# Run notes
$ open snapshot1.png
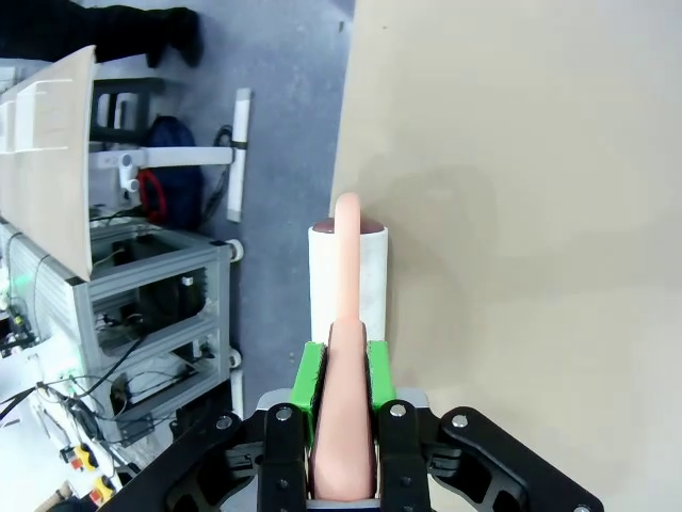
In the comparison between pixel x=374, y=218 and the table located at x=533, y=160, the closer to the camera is the table located at x=533, y=160.
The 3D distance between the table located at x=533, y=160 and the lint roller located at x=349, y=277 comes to 11.6 centimeters.
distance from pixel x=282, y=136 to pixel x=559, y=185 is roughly 120.9 centimeters
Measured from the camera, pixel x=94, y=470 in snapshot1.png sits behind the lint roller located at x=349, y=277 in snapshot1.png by 86.2 centimeters.
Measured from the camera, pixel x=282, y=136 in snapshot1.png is 127.7 centimeters away.
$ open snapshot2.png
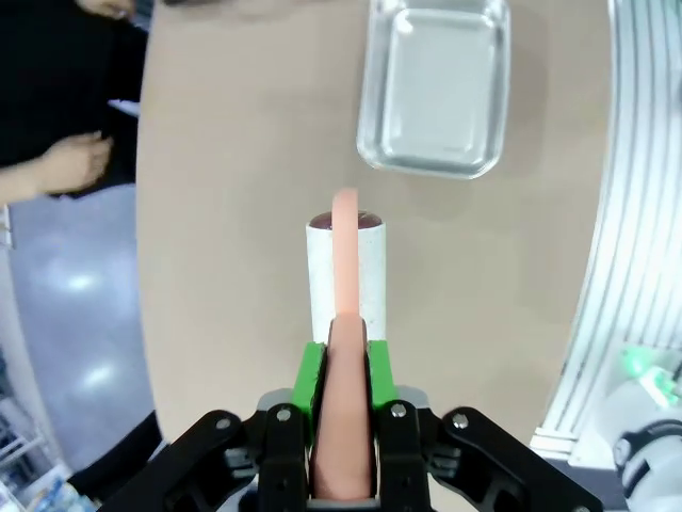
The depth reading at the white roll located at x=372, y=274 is 19.5 centimeters.
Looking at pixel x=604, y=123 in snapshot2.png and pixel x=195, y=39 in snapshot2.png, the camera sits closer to pixel x=604, y=123 in snapshot2.png.
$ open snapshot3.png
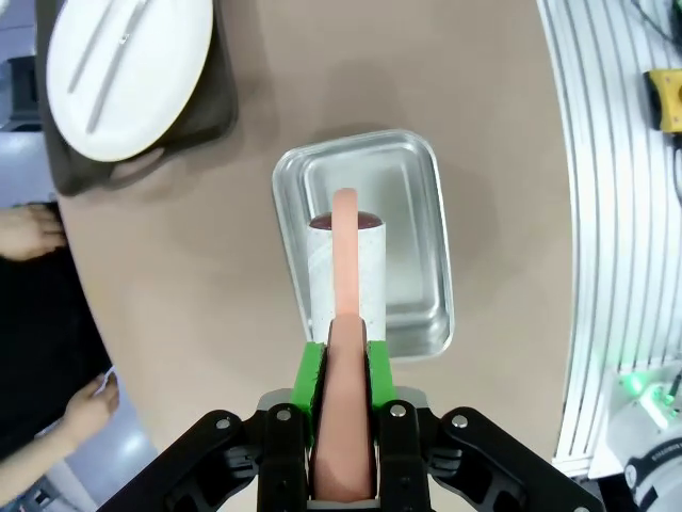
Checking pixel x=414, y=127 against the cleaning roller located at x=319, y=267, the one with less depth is the cleaning roller located at x=319, y=267.
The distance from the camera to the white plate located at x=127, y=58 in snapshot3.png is 33.1 centimeters.
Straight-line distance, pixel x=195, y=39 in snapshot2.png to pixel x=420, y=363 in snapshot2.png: 50.2 centimeters.
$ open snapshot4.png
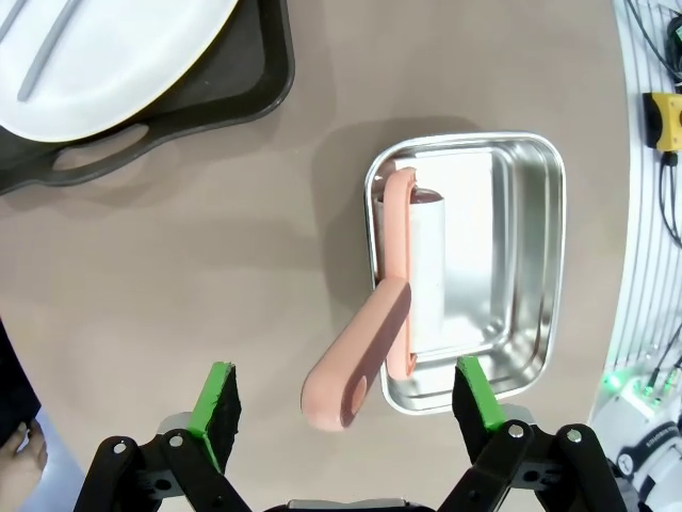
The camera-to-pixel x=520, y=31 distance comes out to 22.6 centimeters.
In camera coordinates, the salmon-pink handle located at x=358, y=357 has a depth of 14.4 centimeters.
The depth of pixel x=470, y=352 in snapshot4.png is 29.8 centimeters.
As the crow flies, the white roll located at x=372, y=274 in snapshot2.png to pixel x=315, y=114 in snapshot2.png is 27.4 centimeters.
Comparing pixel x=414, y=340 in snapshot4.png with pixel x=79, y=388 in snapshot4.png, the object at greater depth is pixel x=79, y=388 in snapshot4.png.
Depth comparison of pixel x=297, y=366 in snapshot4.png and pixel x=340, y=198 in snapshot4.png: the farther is pixel x=297, y=366 in snapshot4.png.
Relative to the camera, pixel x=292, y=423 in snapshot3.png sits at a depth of 10.0 centimeters.
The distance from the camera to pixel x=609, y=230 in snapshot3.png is 42.7 centimeters.
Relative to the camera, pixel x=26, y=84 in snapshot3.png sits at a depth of 86.2 centimeters.
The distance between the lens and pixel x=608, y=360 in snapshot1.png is 18.0 centimeters.
